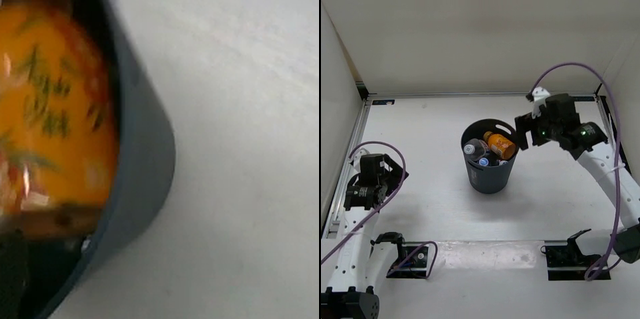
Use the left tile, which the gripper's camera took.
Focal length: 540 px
For this image, determine the depth of the labelled bottle at pixel [40, 107].
Answer:
The labelled bottle at pixel [40, 107] lies at roughly 7.9 inches from the camera.
For this image, determine the depth of the spot at pixel [242, 145].
Answer:
The spot at pixel [242, 145] lies at roughly 15.8 inches from the camera.
For this image, determine the depth of the spot at pixel [253, 253].
Answer:
The spot at pixel [253, 253] lies at roughly 15.5 inches from the camera.
For this image, determine the depth of the spot at pixel [263, 99].
Answer:
The spot at pixel [263, 99] lies at roughly 15.8 inches from the camera.
